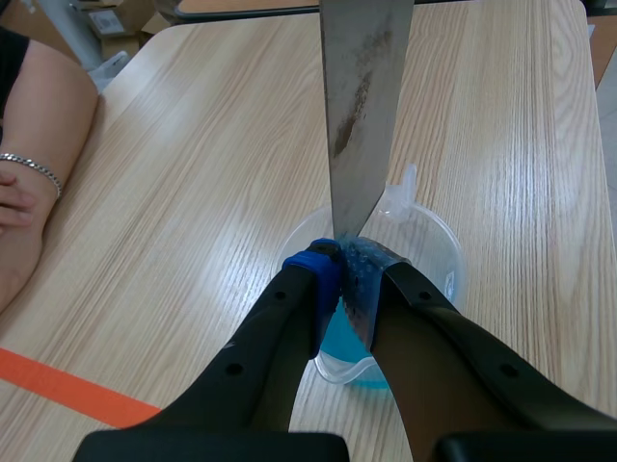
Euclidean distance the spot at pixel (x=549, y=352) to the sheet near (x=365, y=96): 207 mm
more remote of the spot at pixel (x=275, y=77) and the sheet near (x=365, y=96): The spot at pixel (x=275, y=77)
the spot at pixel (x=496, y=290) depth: 250 mm
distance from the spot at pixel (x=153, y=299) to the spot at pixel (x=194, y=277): 37 mm
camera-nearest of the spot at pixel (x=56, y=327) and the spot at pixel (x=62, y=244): The spot at pixel (x=56, y=327)
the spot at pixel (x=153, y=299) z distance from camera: 307 mm
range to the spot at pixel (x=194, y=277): 311 mm
